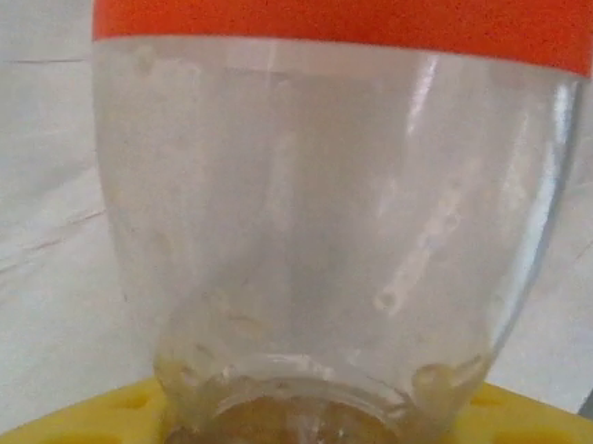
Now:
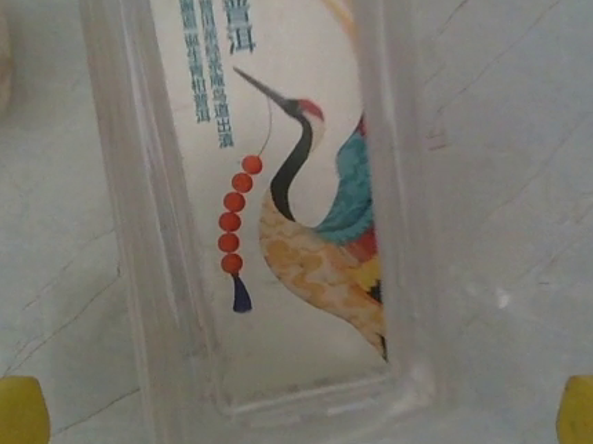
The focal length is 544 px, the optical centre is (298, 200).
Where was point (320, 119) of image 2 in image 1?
out of view
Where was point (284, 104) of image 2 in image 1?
out of view
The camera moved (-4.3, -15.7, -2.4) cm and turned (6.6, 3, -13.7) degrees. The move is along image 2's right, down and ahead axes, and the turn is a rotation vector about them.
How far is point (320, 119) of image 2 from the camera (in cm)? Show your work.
Same point in image 1: out of view, so can't triangulate
Depth by eye ~ 8.1 cm
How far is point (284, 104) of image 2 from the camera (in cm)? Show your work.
Same point in image 1: out of view, so can't triangulate
Depth by eye ~ 8.0 cm
